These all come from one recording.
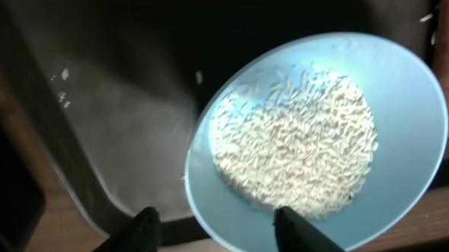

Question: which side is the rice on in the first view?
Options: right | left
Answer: right

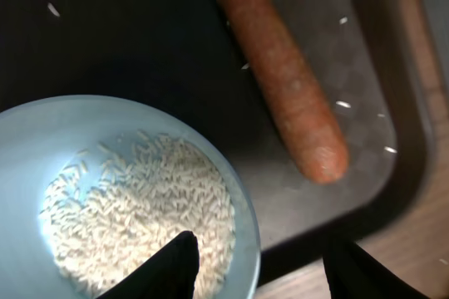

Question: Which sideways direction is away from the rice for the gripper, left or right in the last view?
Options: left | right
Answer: right

